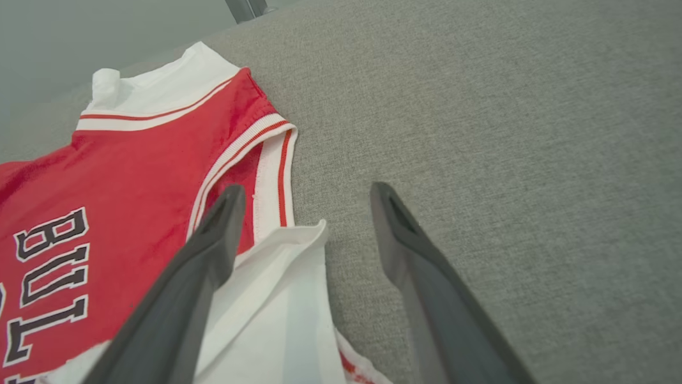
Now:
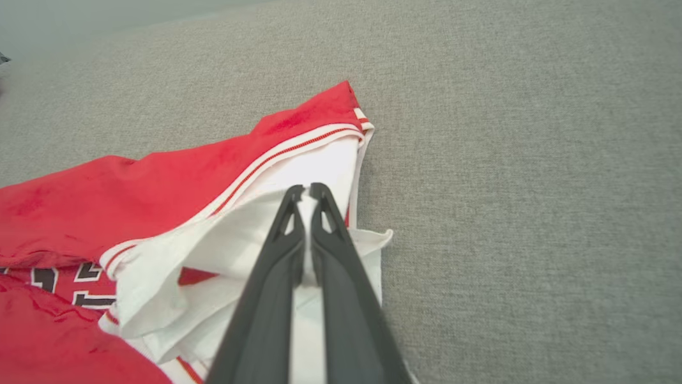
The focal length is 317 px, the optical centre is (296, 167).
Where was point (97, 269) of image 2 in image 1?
[26, 346]
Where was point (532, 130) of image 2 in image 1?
[448, 95]
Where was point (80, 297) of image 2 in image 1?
[12, 383]
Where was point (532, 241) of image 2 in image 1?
[471, 200]
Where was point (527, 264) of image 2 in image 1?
[472, 225]
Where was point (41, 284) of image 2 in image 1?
out of view
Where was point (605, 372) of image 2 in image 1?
[581, 317]
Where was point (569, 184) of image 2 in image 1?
[493, 137]
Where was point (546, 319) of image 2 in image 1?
[505, 276]
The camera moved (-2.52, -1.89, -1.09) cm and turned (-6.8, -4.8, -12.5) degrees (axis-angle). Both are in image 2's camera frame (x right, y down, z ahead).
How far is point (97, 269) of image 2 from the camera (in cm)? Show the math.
Match in image 1: (26, 346)
Lens distortion: too large to triangulate
Depth by eye ≈ 19.7 cm
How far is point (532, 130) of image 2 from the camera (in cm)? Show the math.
Match in image 1: (448, 95)
Lens distortion: small
Without the rotation = (448, 95) rotated by (6.8, 4.8, 12.5) degrees = (505, 91)
Parallax in y = 91 - 130 = -39 px
Pixels from centre = 91 - 167 = -76 px
Depth = (focal length * move down - pixels from centre * move ahead) / parallax = (317 * (-1.89) - (-76) * (-1.09)) / (-39) = (-599.13 - 82.84) / (-39) = -681.97 / (-39) = 17.5 cm
